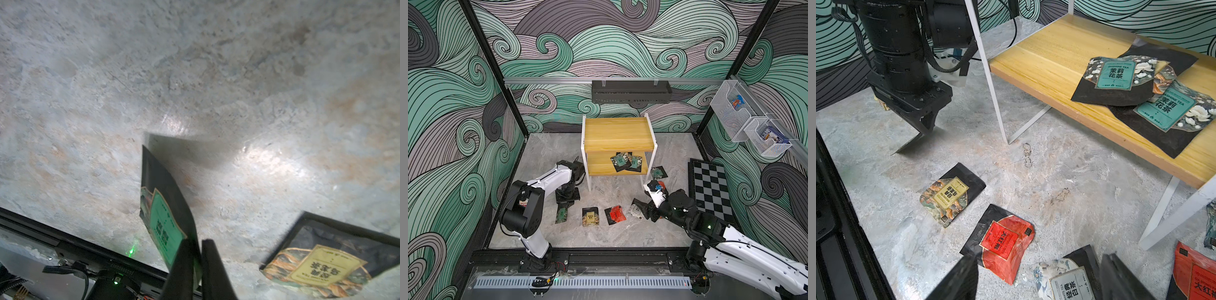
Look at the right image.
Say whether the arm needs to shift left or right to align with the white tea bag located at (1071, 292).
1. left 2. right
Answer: 2.
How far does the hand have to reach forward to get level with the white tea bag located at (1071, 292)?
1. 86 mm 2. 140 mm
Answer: 1.
